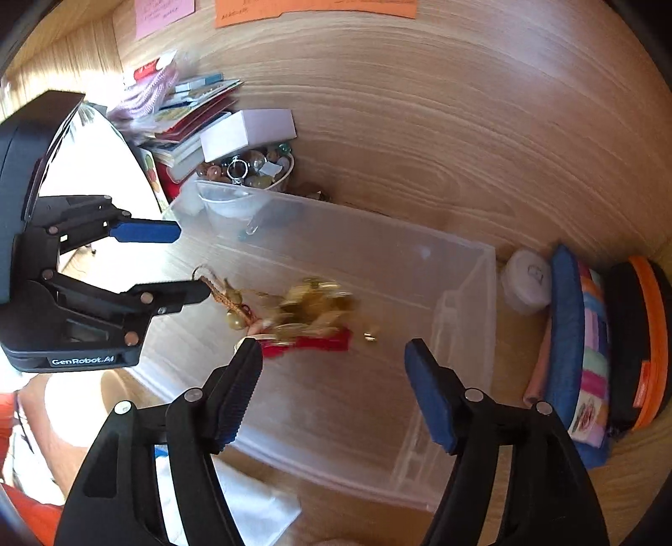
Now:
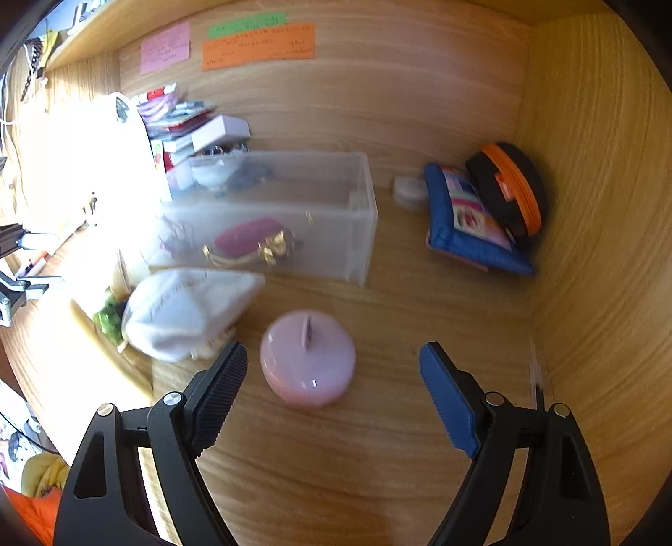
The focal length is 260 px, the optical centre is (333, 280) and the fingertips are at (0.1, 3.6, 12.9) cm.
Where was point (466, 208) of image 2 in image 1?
[591, 397]
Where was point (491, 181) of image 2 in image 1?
[633, 365]
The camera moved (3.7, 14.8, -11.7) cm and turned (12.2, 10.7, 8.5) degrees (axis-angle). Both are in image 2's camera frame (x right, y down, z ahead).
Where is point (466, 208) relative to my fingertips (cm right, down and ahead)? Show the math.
Match in image 1: (591, 397)
Lens distortion: too large to triangulate
Depth ≈ 22.9 cm
Right of the camera ≈ 13.3 cm
Down from the camera ≈ -7.2 cm
Offset = (right, down, depth) − fingertips = (13.3, -7.2, 22.9) − (0.1, 3.6, 12.9) = (13.2, -10.8, 10.0) cm
Between the fingers? no
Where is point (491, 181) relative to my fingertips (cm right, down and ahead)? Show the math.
Match in image 1: (633, 365)
Lens distortion: too large to triangulate
Depth ≈ 21.8 cm
Right of the camera ≈ 16.2 cm
Down from the camera ≈ -10.2 cm
Offset = (right, down, depth) − fingertips = (16.2, -10.2, 21.8) − (0.1, 3.6, 12.9) = (16.1, -13.8, 8.9) cm
Between the fingers? no
